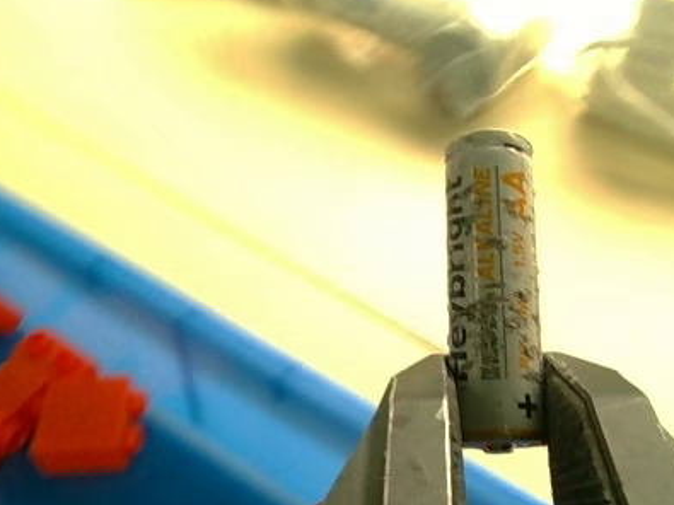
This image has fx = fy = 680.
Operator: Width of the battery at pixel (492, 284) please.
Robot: 0.5 inches, roughly.
